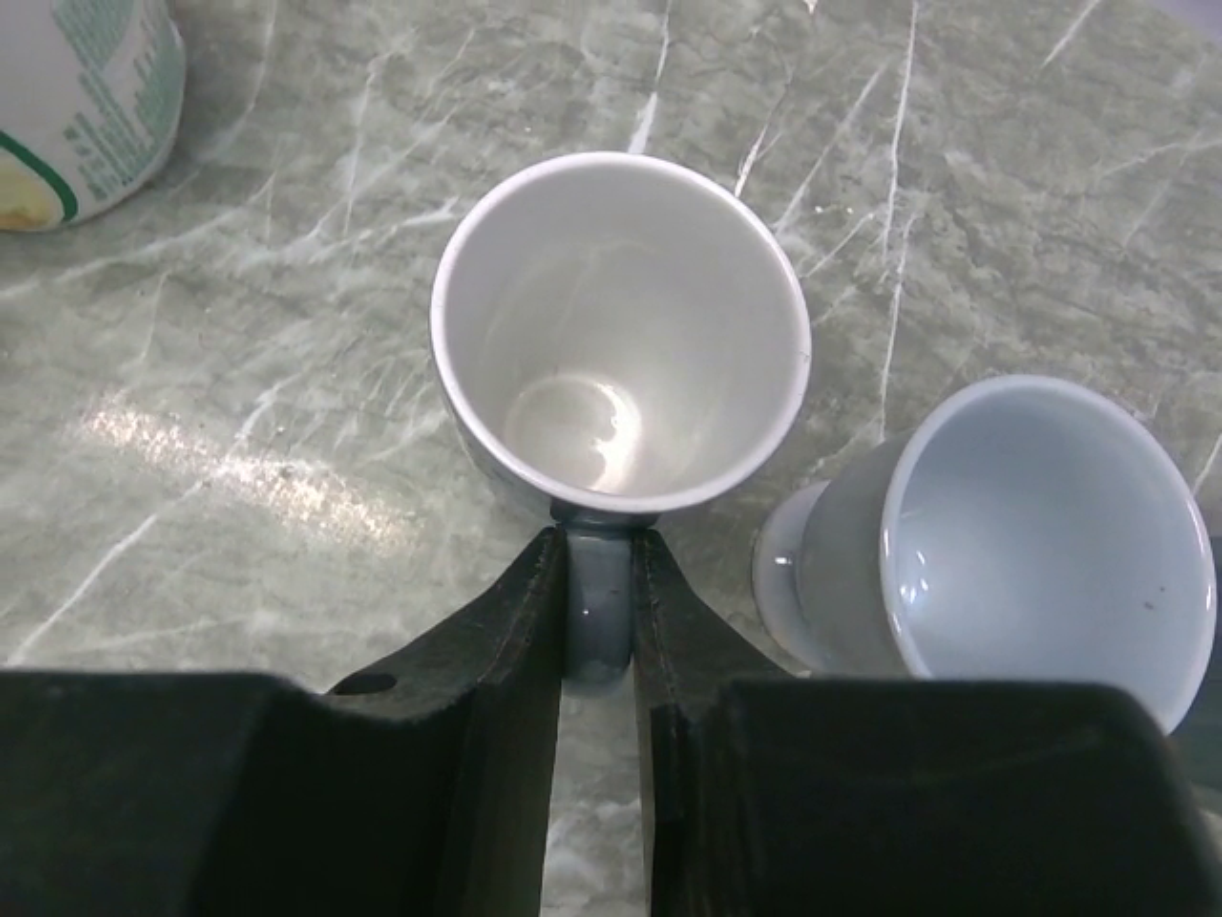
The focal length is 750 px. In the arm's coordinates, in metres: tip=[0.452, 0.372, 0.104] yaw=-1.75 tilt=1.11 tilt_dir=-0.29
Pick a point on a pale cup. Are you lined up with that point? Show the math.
Pale cup: pixel (1032, 526)
Where the gripper would land if lowered vertically: (598, 548)
Offset right in the picture ~ 0.118 m
Offset up in the picture ~ 0.010 m
Picture right, in the arm's axes = (cos(yaw), sin(yaw)) = (cos(-1.75), sin(-1.75)) = (-0.178, -0.984)
Picture up, in the arm's axes = (-sin(yaw), cos(yaw)) = (0.984, -0.178)
Move = offset right * picture right + offset up * picture up = 0.118 * (-0.178, -0.984) + 0.010 * (0.984, -0.178) = (-0.011, -0.118) m
Goal = tip + move = (0.452, 0.372) + (-0.011, -0.118) = (0.441, 0.254) m
Distance to move = sqrt((-0.011)**2 + (-0.118)**2) = 0.119 m
Lined up (within 0.02 m)? 0.119 >= 0.02, so no
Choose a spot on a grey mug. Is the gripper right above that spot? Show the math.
Grey mug: pixel (611, 344)
Where the gripper would land if lowered vertically: (598, 548)
Offset right in the picture ~ 0.006 m
Offset up in the picture ~ 0.051 m
Picture right, in the arm's axes = (cos(yaw), sin(yaw)) = (cos(-1.75), sin(-1.75)) = (-0.178, -0.984)
Picture up, in the arm's axes = (-sin(yaw), cos(yaw)) = (0.984, -0.178)
Move = offset right * picture right + offset up * picture up = 0.006 * (-0.178, -0.984) + 0.051 * (0.984, -0.178) = (0.049, -0.015) m
Goal = tip + move = (0.452, 0.372) + (0.049, -0.015) = (0.501, 0.357) m
Distance to move = sqrt(0.049**2 + (-0.015)**2) = 0.051 m
Lined up (within 0.02 m)? 0.051 >= 0.02, so no
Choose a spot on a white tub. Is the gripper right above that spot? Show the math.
White tub: pixel (77, 96)
Where the gripper would land if lowered vertically: (598, 548)
Offset right in the picture ~ -0.124 m
Offset up in the picture ~ 0.110 m
Picture right, in the arm's axes = (cos(yaw), sin(yaw)) = (cos(-1.75), sin(-1.75)) = (-0.178, -0.984)
Picture up, in the arm's axes = (-sin(yaw), cos(yaw)) = (0.984, -0.178)
Move = offset right * picture right + offset up * picture up = -0.124 * (-0.178, -0.984) + 0.110 * (0.984, -0.178) = (0.130, 0.102) m
Goal = tip + move = (0.452, 0.372) + (0.130, 0.102) = (0.582, 0.474) m
Distance to move = sqrt(0.130**2 + 0.102**2) = 0.165 m
Lined up (within 0.02 m)? 0.165 >= 0.02, so no
